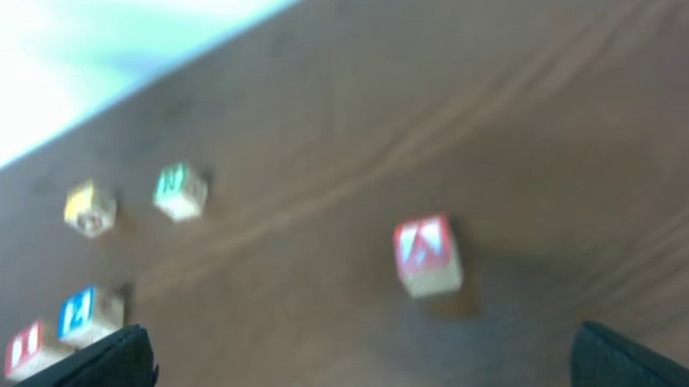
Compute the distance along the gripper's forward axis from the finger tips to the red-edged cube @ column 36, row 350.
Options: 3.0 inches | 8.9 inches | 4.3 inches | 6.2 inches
6.2 inches

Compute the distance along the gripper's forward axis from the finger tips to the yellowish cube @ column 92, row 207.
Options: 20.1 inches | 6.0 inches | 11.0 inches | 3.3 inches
11.0 inches

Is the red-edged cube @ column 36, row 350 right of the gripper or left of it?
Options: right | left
left

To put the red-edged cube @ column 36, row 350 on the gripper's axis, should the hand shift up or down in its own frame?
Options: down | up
down

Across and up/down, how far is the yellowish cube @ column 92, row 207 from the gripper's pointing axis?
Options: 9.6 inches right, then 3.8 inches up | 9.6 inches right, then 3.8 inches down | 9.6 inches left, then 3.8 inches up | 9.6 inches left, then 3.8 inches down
9.6 inches left, then 3.8 inches down

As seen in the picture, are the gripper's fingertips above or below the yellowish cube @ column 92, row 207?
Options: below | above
below

